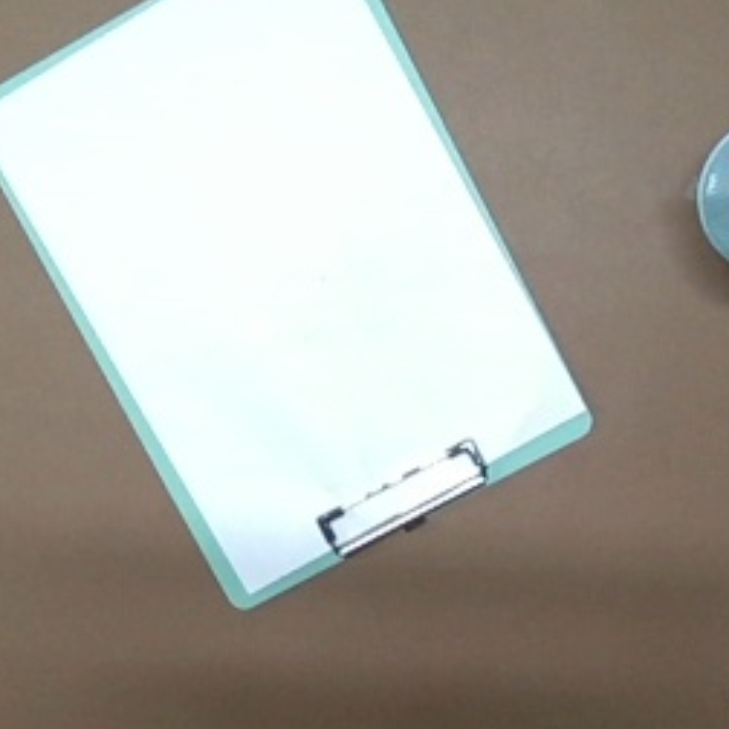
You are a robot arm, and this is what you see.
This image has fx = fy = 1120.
width of the clipboard sheet @ [232, 175]? Report lengths in centimeters. Number only.
22.0
So how far away from us is the clipboard sheet @ [232, 175] in this picture? Report lengths in centimeters. Number only.
59.4
